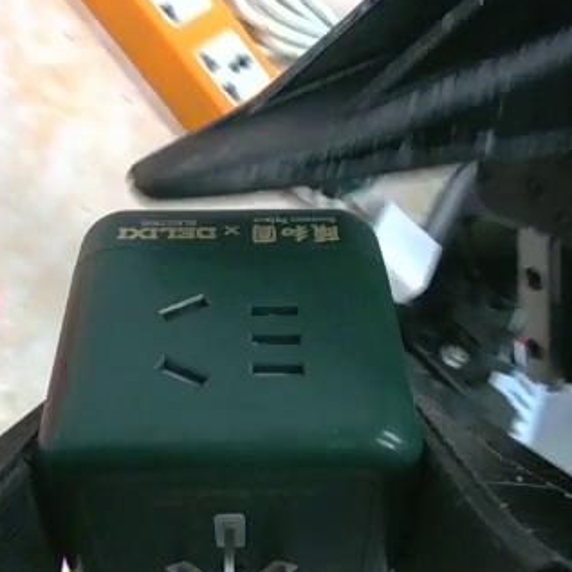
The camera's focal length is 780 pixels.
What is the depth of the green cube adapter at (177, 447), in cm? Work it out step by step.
Real span ≈ 5.4 cm
Opposite edges: (36, 447), (421, 447)
Apparent span = 421 - 36 = 385 px
Distance from the camera = focal length * real span / apparent span = 780 * 5.4 / 385 = 10.9 cm
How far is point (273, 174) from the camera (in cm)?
12.1
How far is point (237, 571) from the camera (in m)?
0.121
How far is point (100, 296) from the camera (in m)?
0.127
